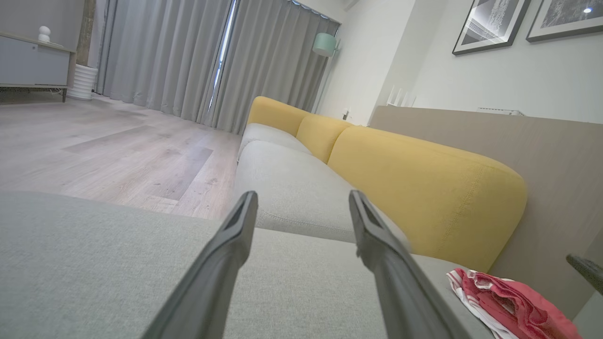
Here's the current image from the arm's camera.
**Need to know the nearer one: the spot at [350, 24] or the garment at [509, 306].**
garment at [509, 306]

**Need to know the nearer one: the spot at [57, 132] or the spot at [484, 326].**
spot at [484, 326]

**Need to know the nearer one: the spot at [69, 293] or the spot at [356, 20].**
spot at [69, 293]

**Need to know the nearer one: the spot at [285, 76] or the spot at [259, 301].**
spot at [259, 301]

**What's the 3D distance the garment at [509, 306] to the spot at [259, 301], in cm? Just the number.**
39

